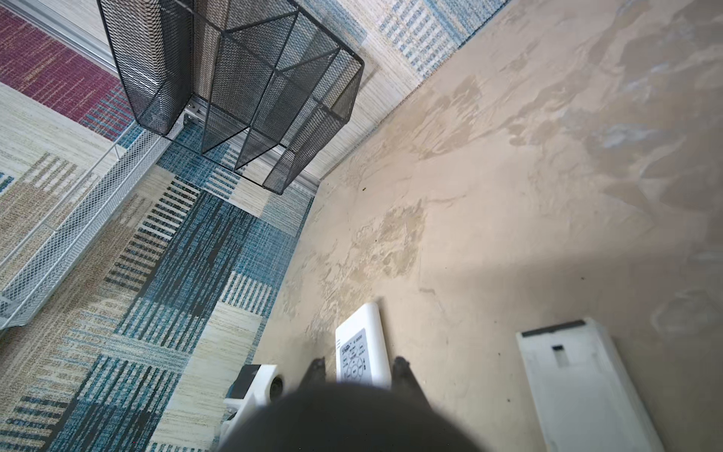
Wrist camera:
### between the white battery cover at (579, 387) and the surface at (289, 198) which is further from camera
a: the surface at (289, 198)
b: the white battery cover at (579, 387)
a

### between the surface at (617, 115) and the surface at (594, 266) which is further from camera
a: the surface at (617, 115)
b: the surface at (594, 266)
a

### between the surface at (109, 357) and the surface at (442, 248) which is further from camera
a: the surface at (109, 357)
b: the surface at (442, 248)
a

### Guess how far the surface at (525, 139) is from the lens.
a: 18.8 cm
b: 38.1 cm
a

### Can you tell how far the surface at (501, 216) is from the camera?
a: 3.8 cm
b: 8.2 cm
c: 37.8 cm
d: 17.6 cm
d

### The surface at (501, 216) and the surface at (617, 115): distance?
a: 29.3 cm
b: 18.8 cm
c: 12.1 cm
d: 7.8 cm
d

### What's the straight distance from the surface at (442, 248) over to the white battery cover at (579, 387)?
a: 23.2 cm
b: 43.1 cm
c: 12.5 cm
c

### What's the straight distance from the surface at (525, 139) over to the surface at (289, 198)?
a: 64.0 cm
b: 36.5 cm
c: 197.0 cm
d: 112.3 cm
a

